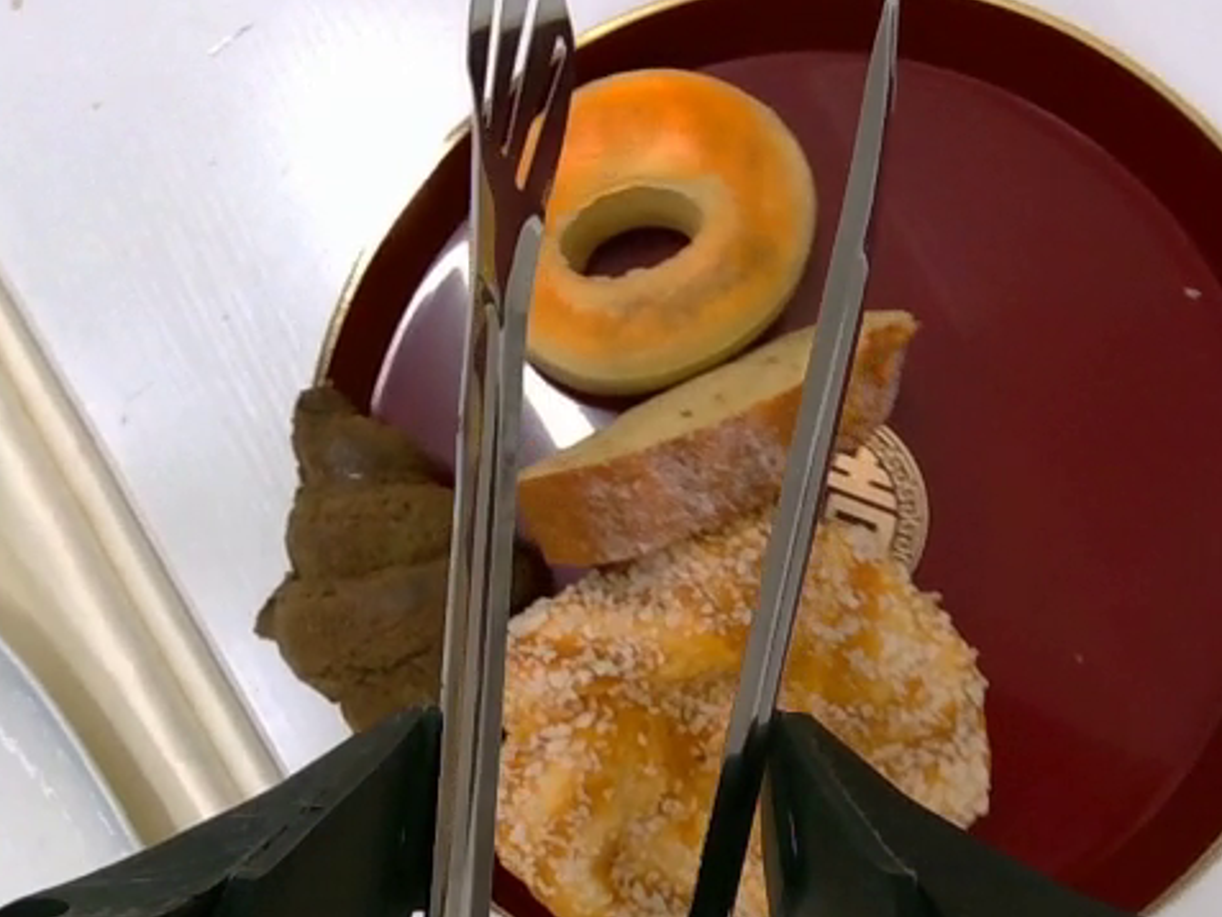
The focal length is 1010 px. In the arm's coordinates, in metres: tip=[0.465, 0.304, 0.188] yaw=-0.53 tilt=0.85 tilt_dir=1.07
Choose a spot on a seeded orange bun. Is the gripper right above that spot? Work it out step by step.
Seeded orange bun: pixel (621, 680)
Going straight down, the gripper lands at: (626, 675)
Error right in the image ≈ -0.002 m
Error up in the image ≈ -0.002 m
Image right, in the arm's axes = (cos(yaw), sin(yaw)) = (cos(-0.53), sin(-0.53)) = (0.863, -0.506)
Image up, in the arm's axes = (-sin(yaw), cos(yaw)) = (0.506, 0.863)
Move = error right × image right + error up × image up = -0.002 × (0.863, -0.506) + (-0.002) × (0.506, 0.863) = (-0.003, -0.001) m
New position = tip + move = (0.465, 0.304) + (-0.003, -0.001) = (0.462, 0.303) m
Length of the move = √((-0.003)² + (-0.001)²) = 0.003 m
Lined up (within 0.02 m)? 0.003 < 0.02, so yes
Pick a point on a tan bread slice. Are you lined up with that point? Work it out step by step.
Tan bread slice: pixel (695, 457)
Going straight down, the gripper lands at: (626, 675)
Error right in the image ≈ 0.015 m
Error up in the image ≈ 0.048 m
Image right, in the arm's axes = (cos(yaw), sin(yaw)) = (cos(-0.53), sin(-0.53)) = (0.863, -0.506)
Image up, in the arm's axes = (-sin(yaw), cos(yaw)) = (0.506, 0.863)
Move = error right × image right + error up × image up = 0.015 × (0.863, -0.506) + 0.048 × (0.506, 0.863) = (0.037, 0.034) m
New position = tip + move = (0.465, 0.304) + (0.037, 0.034) = (0.502, 0.338) m
Length of the move = √(0.037² + 0.034²) = 0.050 m
Lined up (within 0.02 m)? 0.050 ≥ 0.02, so no
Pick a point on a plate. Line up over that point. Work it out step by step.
Plate: pixel (1125, 429)
Going straight down, the gripper lands at: (626, 675)
Error right in the image ≈ 0.149 m
Error up in the image ≈ 0.069 m
Image right, in the arm's axes = (cos(yaw), sin(yaw)) = (cos(-0.53), sin(-0.53)) = (0.863, -0.506)
Image up, in the arm's axes = (-sin(yaw), cos(yaw)) = (0.506, 0.863)
Move = error right × image right + error up × image up = 0.149 × (0.863, -0.506) + 0.069 × (0.506, 0.863) = (0.164, -0.016) m
New position = tip + move = (0.465, 0.304) + (0.164, -0.016) = (0.629, 0.288) m
Length of the move = √(0.164² + (-0.016)²) = 0.165 m
Lined up to begin with (within 0.02 m)? 0.165 ≥ 0.02, so no
